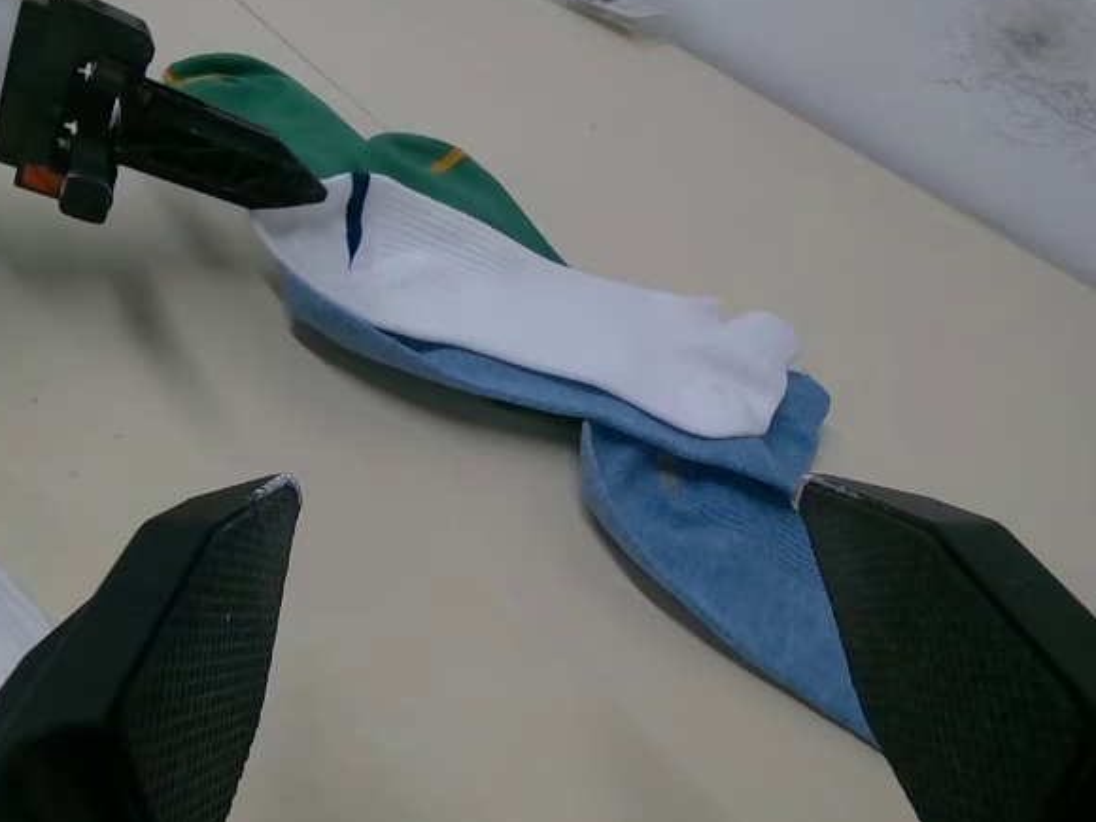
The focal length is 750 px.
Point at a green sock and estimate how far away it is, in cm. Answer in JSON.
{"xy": [240, 85], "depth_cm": 40.7}
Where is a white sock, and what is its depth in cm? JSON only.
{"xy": [435, 274], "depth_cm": 30.7}
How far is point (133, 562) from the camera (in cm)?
7.0
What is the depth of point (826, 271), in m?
0.431
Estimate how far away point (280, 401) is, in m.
0.253
